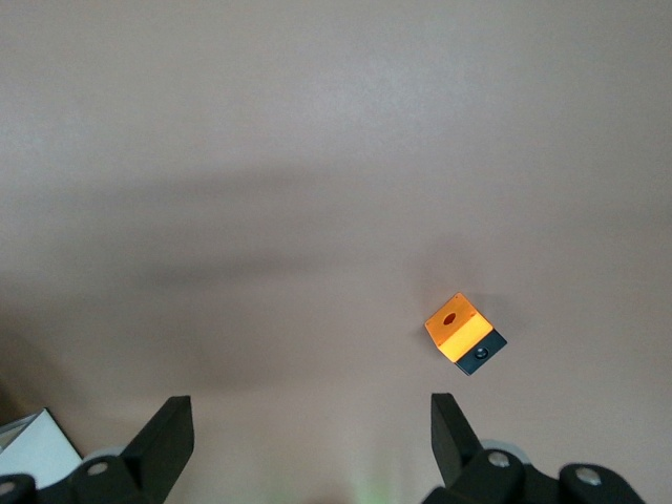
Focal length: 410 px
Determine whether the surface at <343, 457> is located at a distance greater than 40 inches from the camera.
no
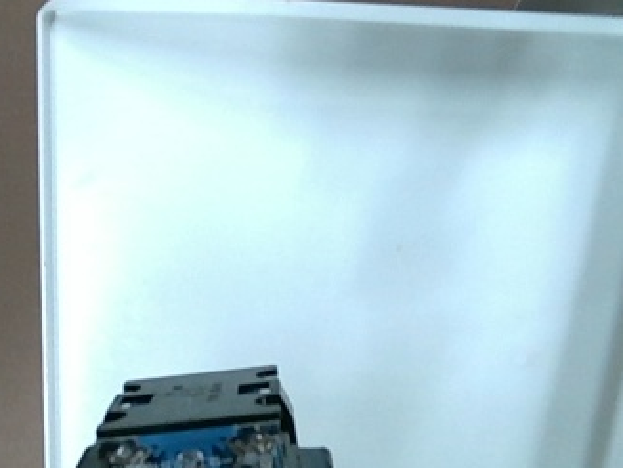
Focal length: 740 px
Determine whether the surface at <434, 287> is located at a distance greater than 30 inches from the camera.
no
